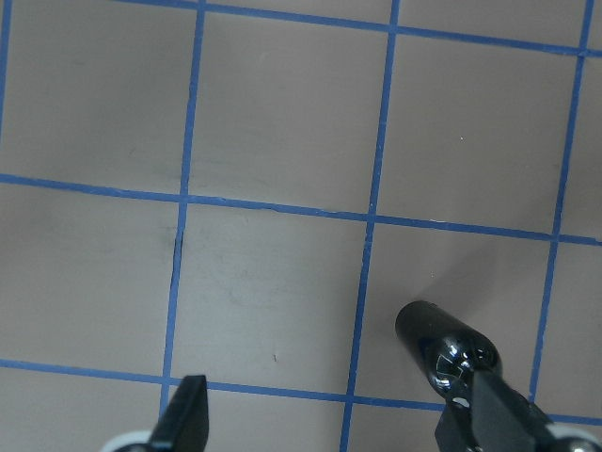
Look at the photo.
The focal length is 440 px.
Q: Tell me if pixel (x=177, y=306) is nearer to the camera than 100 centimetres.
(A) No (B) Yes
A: B
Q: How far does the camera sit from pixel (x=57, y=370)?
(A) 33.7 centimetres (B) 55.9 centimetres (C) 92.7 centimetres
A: B
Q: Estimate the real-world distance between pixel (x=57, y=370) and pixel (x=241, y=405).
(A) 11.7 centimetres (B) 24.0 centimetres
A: B
